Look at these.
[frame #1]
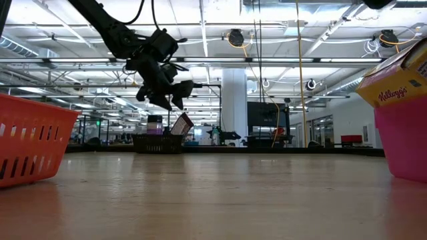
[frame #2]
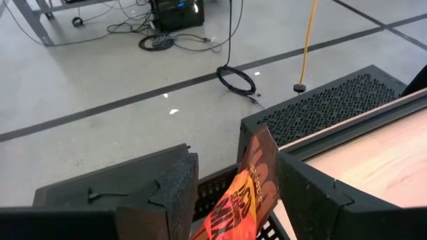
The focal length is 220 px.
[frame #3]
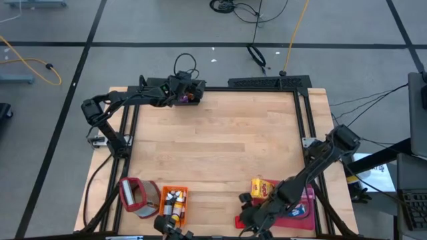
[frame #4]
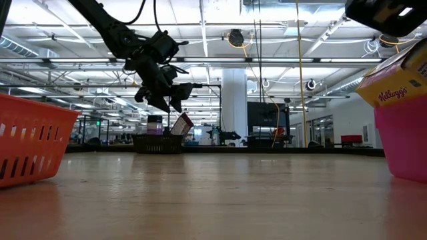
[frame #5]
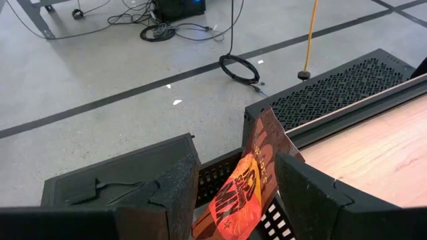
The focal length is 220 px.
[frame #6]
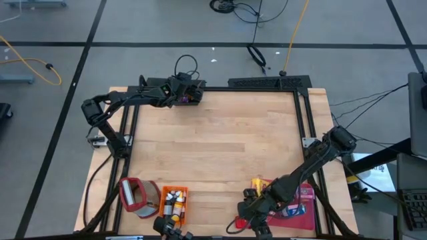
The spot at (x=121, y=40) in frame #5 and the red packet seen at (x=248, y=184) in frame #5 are 6.9 ft apart.
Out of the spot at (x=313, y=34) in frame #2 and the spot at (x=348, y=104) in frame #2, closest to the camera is the spot at (x=348, y=104) in frame #2.
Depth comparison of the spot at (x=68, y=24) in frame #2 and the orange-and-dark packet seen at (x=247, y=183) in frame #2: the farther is the spot at (x=68, y=24) in frame #2.
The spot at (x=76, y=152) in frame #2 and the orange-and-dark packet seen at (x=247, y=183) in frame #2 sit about 4.5 ft from each other.
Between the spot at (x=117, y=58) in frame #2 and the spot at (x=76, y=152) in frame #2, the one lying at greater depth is the spot at (x=117, y=58) in frame #2.
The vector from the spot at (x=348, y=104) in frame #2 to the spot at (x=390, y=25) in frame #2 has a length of 6.9 ft.
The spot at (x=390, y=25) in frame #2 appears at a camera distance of 6.8 ft.
